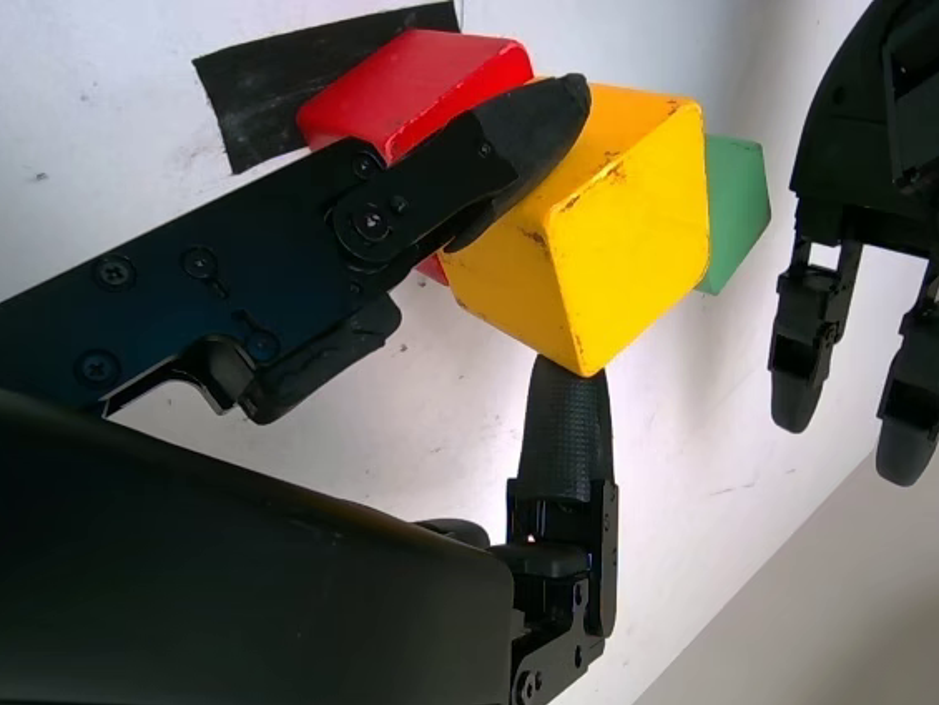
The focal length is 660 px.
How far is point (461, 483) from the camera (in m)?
0.300
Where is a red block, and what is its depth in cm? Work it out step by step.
Position in the image: (411, 82)
Edge pixels: (314, 149), (498, 38)
Span in the image = √((498 − 314)² + (149 − 38)²) = 215 px
Physical span ≈ 5.7 cm
Depth = focal length × physical span / span in the image = 660 × 5.7 / 215 = 17.5 cm
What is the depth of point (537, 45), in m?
0.223
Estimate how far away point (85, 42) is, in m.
0.144
